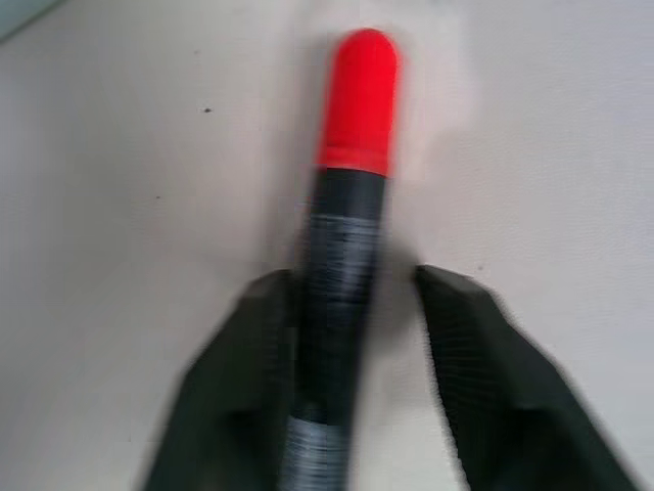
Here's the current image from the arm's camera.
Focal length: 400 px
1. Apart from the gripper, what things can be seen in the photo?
A black marker-like stick with a red end lies on a pale surface with a few dark specks, and part of a pale greenish object shows in the top left corner.
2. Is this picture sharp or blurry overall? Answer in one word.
Blurry
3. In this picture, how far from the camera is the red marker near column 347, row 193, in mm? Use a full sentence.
Seen from the camera, the red marker near column 347, row 193 lies at a depth of 87 millimeters.
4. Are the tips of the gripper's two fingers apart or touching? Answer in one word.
Apart
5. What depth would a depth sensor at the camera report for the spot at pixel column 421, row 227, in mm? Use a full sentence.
The spot at pixel column 421, row 227 lies at roughly 102 millimeters from the camera.
